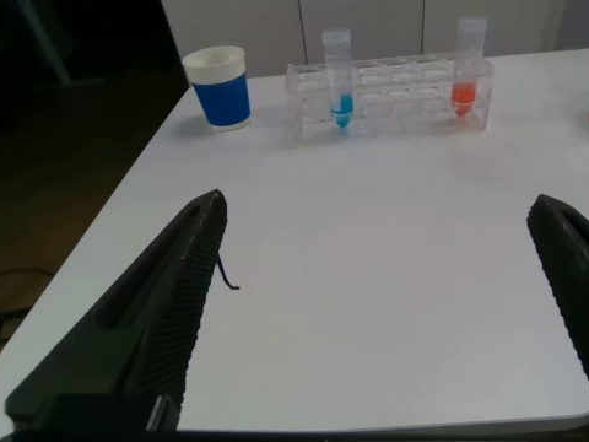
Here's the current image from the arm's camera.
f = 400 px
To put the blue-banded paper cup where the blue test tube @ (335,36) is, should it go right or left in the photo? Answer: right
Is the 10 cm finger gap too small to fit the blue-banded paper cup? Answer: no
